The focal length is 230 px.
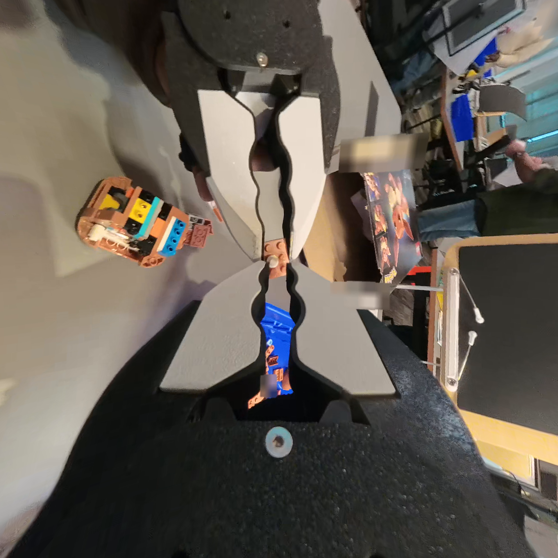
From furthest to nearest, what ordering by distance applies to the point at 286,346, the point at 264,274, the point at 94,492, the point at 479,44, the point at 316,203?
the point at 479,44
the point at 286,346
the point at 316,203
the point at 264,274
the point at 94,492

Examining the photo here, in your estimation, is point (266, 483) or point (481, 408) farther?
point (481, 408)

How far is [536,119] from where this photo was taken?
15.196 ft

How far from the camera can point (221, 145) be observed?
122mm

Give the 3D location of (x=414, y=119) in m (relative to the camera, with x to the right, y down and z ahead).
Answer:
(1.912, -2.243, 3.301)

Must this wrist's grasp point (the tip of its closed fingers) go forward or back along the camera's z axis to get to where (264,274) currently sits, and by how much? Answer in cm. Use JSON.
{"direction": "back", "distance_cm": 2.3}

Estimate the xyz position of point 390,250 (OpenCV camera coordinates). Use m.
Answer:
(0.208, -0.052, 0.435)

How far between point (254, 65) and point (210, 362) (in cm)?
14.2

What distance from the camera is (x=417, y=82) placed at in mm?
2742

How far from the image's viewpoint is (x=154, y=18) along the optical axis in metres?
0.14

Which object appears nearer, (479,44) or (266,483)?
(266,483)

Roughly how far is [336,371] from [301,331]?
0.02 m

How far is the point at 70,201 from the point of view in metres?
0.18

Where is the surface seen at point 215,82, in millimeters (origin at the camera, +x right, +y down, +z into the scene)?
(-32, -99, 118)

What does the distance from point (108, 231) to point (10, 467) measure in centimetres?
17.4

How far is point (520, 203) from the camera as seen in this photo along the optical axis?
1501 mm

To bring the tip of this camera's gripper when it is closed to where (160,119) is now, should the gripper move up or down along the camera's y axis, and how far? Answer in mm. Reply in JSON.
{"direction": "up", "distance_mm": 150}

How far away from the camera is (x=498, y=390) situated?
0.36 metres

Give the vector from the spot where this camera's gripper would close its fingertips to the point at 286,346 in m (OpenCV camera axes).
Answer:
(0.012, 0.109, 0.204)

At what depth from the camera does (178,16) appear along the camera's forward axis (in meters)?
0.11

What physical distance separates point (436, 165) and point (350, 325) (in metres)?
4.11

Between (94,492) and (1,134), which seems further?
(1,134)

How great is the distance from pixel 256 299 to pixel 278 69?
0.12 meters

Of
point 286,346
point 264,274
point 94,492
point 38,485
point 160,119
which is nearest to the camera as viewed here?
point 94,492

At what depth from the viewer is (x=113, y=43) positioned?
16.0 centimetres

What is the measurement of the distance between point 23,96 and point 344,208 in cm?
44.0

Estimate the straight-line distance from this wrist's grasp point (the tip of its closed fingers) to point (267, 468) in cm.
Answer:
10.9
